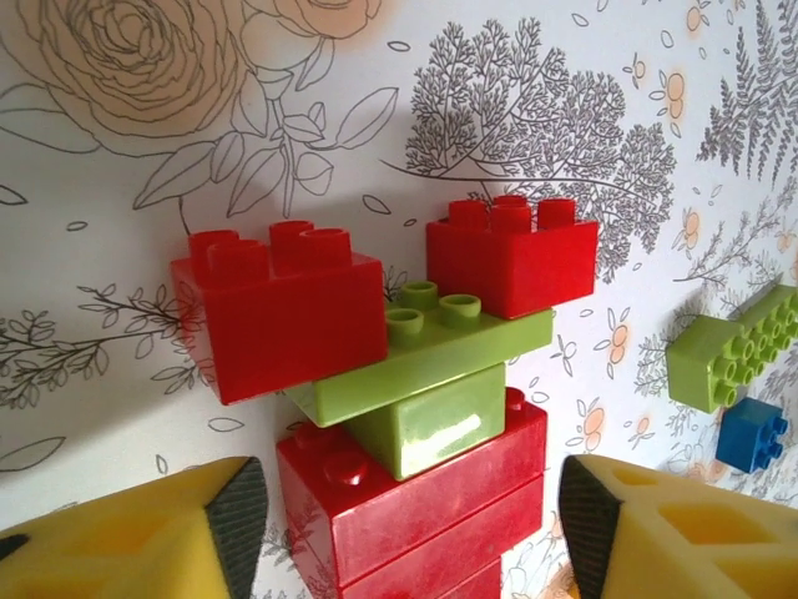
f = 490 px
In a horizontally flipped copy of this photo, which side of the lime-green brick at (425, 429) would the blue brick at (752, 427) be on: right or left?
left

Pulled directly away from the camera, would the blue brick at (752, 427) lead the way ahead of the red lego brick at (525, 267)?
yes

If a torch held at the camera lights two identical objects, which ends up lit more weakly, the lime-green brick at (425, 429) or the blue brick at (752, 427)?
the blue brick

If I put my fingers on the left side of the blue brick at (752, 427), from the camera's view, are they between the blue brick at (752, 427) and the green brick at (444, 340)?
yes

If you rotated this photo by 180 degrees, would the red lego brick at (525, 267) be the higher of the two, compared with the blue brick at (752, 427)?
no

